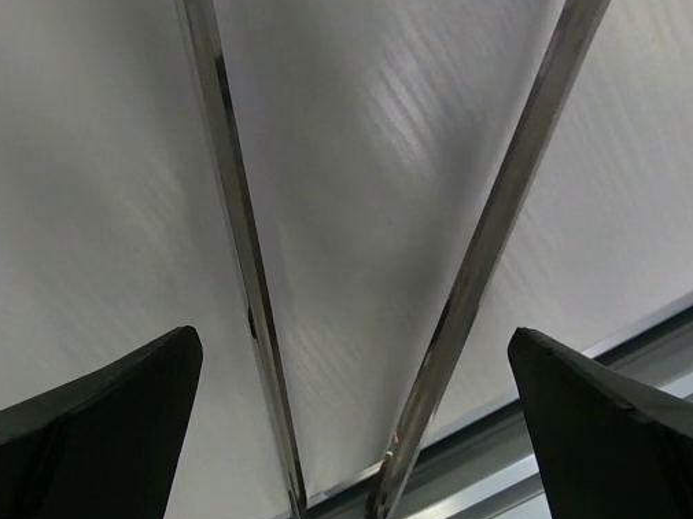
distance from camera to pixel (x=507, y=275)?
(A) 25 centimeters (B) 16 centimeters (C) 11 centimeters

B

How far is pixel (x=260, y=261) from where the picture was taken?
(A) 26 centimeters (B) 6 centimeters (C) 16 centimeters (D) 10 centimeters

C

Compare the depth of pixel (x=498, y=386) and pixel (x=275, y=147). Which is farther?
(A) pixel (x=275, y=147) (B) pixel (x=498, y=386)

B

